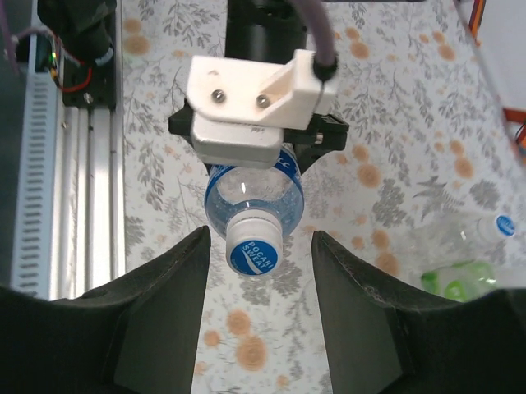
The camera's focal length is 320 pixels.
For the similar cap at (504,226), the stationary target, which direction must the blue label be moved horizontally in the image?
Right.
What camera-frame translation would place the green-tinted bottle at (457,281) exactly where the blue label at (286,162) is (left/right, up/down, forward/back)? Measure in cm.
23.0 centimeters to the left, 12.9 centimeters up, 20.1 centimeters back.
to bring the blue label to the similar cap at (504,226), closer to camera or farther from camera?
Farther.
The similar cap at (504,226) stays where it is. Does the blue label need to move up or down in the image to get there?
Down.
